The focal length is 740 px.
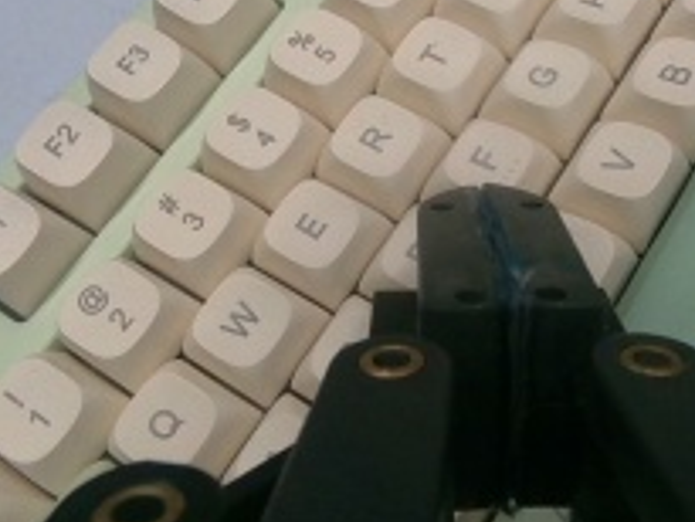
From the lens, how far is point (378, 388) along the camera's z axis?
0.073 metres

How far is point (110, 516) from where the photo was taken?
0.063m

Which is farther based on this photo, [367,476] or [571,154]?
[571,154]

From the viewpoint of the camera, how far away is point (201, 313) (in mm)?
118

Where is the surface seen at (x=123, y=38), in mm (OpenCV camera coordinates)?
(-39, -40, 140)

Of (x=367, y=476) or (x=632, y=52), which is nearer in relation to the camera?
(x=367, y=476)

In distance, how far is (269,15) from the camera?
146mm

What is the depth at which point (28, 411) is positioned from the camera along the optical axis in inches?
4.57

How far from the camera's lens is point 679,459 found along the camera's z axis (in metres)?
0.060

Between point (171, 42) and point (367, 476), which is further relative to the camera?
point (171, 42)

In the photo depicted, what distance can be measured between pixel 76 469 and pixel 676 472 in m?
0.090

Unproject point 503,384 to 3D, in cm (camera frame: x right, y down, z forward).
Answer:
(1.8, 1.4, 8.3)

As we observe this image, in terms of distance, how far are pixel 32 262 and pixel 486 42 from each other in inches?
3.37

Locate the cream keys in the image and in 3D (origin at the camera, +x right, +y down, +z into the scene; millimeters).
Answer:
(300, 130), at (-7, -22, 127)

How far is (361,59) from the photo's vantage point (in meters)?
0.131

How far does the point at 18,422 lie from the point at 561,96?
98mm

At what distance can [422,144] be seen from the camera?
12.3 cm
